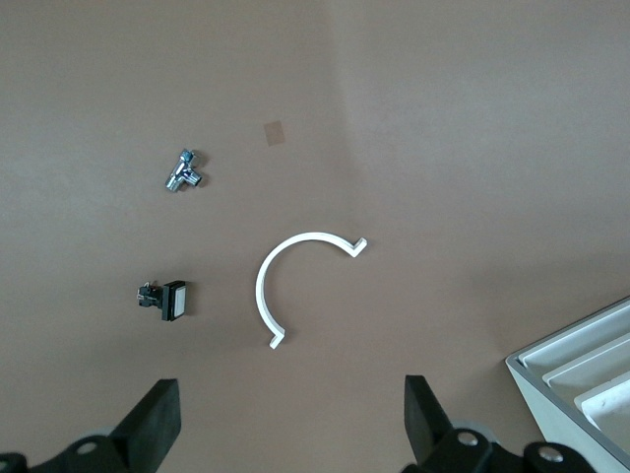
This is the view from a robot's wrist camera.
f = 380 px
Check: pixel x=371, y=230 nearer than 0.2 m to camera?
No
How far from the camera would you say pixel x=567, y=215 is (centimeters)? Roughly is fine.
53 cm, roughly.
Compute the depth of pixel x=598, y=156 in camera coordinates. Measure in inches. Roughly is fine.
Roughly 21 in from the viewpoint.
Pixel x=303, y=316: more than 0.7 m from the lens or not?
No
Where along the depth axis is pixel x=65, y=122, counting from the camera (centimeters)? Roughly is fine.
Somewhere near 51 cm.
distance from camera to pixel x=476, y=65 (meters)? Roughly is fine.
Close to 0.51 m.
